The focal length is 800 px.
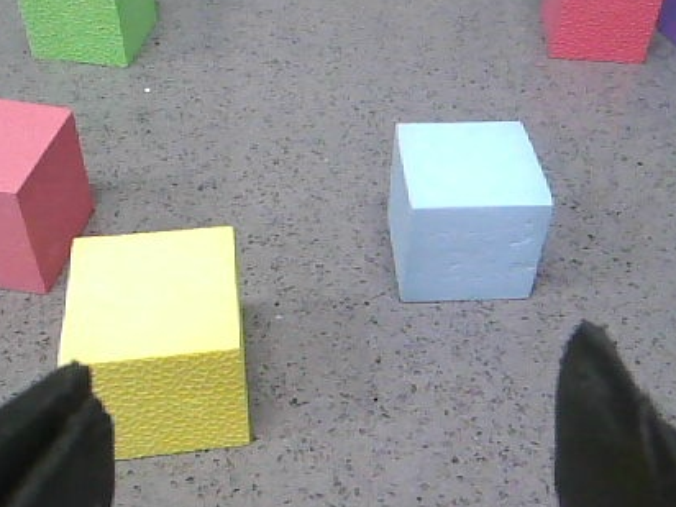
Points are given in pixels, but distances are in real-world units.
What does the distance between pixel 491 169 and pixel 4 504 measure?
0.949 ft

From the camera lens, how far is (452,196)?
0.34m

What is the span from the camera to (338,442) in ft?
1.04

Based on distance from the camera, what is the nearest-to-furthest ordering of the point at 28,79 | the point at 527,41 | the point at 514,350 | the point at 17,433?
1. the point at 17,433
2. the point at 514,350
3. the point at 28,79
4. the point at 527,41

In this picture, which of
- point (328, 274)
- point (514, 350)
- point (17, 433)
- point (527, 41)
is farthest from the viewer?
point (527, 41)

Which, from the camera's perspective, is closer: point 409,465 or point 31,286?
point 409,465

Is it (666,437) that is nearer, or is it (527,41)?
(666,437)

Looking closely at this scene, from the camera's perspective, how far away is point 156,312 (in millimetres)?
284

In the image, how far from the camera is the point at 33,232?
34.7 centimetres

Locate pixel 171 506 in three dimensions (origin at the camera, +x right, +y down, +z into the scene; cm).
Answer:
(-6.1, 9.2, 29.7)

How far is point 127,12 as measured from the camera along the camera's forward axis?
494 millimetres

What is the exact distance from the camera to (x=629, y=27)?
1.653 feet

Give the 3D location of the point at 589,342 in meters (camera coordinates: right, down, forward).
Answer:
(0.033, 0.012, 0.106)

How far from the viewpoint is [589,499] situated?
10.1cm

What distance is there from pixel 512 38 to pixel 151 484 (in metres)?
0.38

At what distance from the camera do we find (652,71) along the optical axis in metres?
0.52

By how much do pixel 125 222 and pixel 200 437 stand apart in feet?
0.46

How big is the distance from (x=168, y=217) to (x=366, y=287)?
110 millimetres

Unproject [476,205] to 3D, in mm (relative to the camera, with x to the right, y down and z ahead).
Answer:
(57, -20, 331)

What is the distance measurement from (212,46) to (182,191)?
0.479 feet

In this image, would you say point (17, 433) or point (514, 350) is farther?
point (514, 350)

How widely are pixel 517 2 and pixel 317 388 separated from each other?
1.210 feet

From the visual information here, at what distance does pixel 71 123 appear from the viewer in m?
0.37
